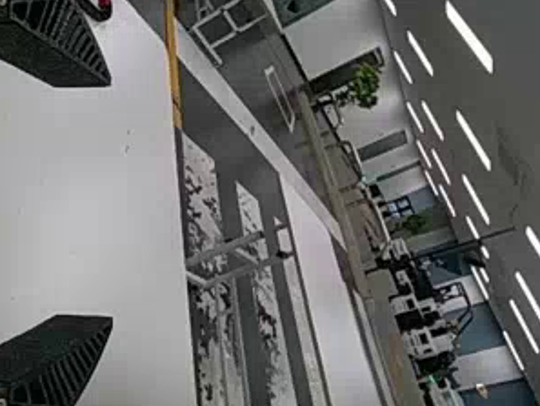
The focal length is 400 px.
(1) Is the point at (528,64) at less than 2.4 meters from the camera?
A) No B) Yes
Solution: A
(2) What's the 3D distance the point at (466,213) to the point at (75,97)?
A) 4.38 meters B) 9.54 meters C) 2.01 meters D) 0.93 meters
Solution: B
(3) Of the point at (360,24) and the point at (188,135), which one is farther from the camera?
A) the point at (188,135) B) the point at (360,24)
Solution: B
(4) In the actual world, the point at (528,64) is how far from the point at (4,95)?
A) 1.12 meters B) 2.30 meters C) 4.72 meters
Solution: C
